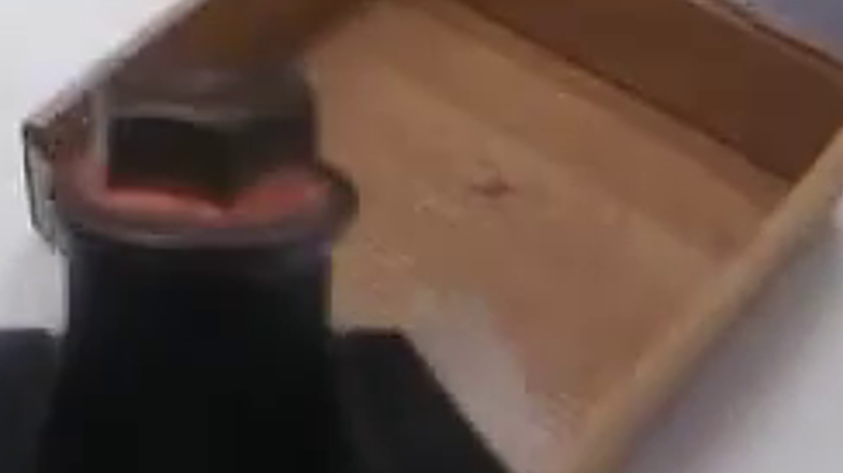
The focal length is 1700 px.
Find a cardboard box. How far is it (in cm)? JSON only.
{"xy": [557, 139], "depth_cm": 46.3}
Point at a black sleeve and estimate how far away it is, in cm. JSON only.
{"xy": [188, 378], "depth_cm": 10.3}
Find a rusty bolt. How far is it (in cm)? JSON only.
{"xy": [188, 146], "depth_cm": 10.6}
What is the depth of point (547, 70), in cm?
48.3
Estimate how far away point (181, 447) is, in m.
0.10
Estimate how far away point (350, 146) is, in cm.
46.1
